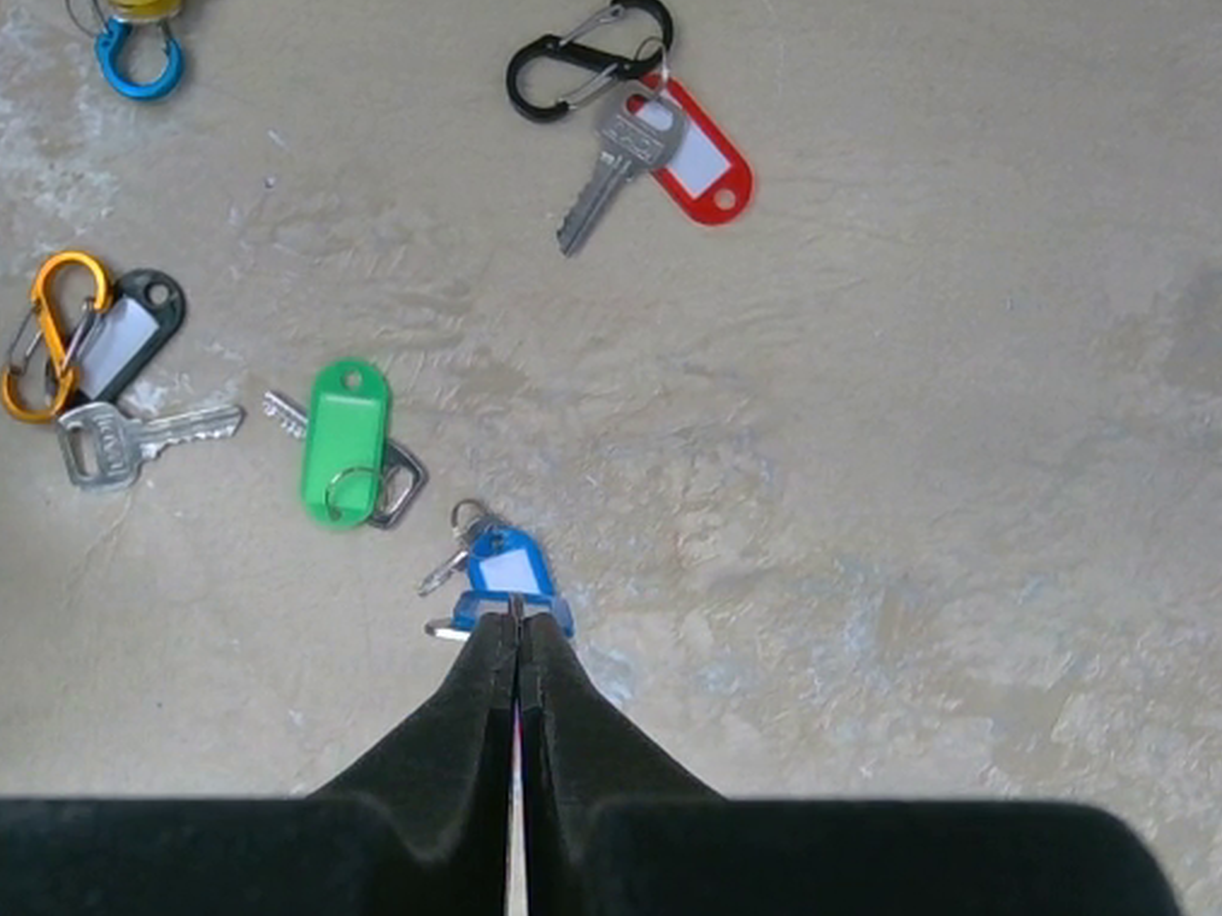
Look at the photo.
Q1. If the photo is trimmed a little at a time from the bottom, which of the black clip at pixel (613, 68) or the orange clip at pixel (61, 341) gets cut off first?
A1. the orange clip

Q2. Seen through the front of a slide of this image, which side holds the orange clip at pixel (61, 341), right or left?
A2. left

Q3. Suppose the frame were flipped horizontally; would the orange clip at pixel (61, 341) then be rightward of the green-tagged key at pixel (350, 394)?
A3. yes

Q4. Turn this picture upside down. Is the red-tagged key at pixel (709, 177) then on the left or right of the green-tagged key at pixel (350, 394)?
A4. left

